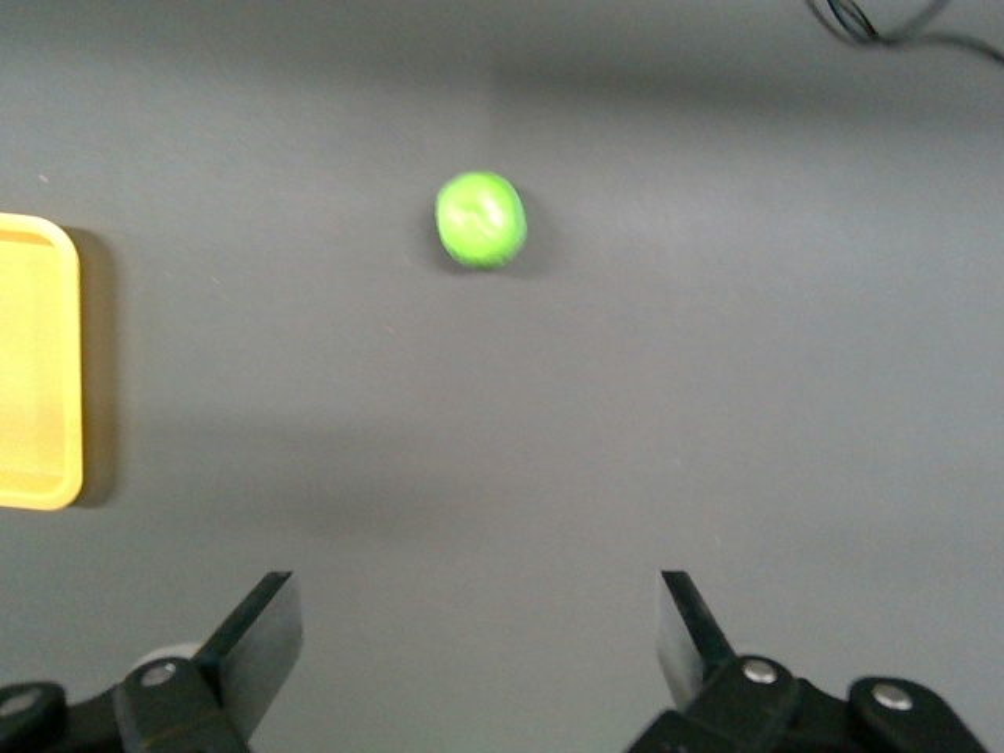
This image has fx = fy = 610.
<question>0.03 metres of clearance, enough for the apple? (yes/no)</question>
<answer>no</answer>
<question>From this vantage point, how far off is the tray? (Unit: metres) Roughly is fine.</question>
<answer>0.56</answer>
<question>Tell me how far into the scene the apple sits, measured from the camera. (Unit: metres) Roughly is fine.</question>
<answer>0.46</answer>
